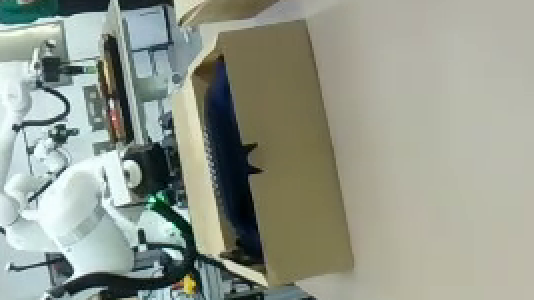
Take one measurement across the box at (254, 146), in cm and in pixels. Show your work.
Real span ~ 23.4 cm
Opposite edges: (233, 30), (280, 282)
Span in pixels = sqrt((280 - 233)**2 + (282 - 30)**2) = 256 px
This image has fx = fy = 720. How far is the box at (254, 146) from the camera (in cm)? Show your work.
Depth = focal length * real span / span in pixels = 720 * 23.4 / 256 = 65.8 cm
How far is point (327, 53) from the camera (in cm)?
62.6
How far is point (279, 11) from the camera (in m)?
0.731
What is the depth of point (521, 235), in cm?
38.2
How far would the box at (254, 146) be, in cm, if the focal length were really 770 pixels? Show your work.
Depth = focal length * real span / span in pixels = 770 * 23.4 / 256 = 70.4 cm
